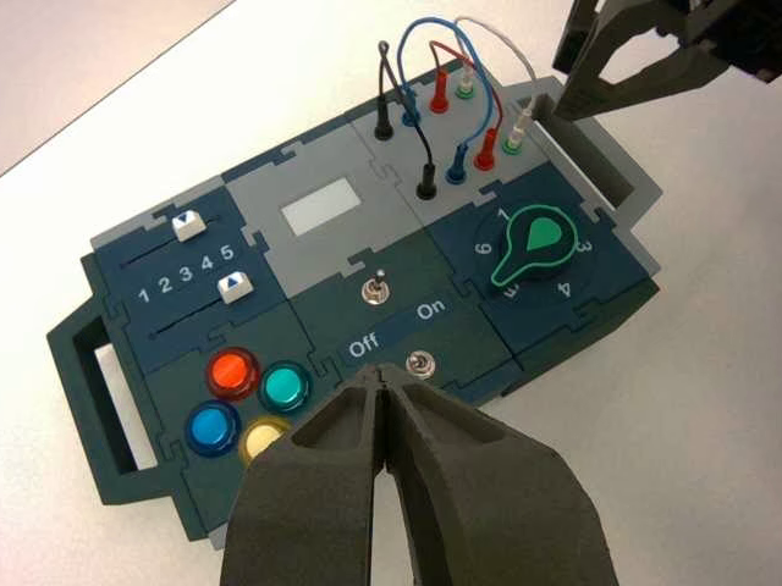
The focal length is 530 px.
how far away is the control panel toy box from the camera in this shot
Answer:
roughly 33.3cm
